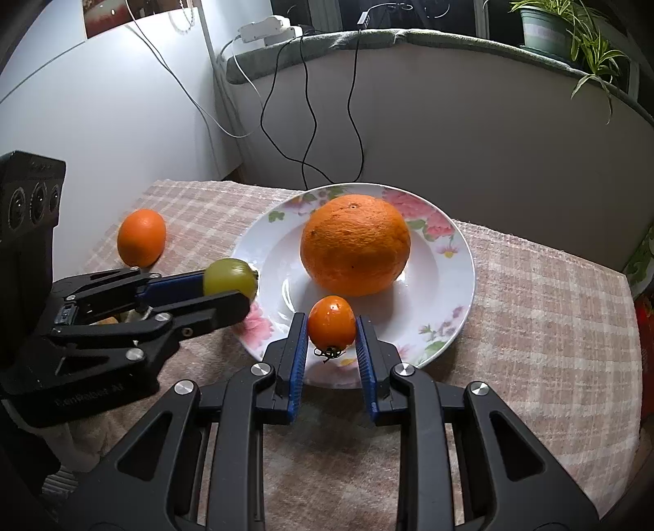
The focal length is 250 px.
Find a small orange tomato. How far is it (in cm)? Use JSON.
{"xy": [331, 322], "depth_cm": 11.1}
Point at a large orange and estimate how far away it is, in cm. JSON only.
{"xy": [354, 244], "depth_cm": 13.8}
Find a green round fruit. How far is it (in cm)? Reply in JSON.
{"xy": [229, 279], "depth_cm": 13.1}
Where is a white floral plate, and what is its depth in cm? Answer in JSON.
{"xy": [450, 286], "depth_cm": 15.2}
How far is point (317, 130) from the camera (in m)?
0.51
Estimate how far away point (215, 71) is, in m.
0.48
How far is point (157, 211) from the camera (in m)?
0.34
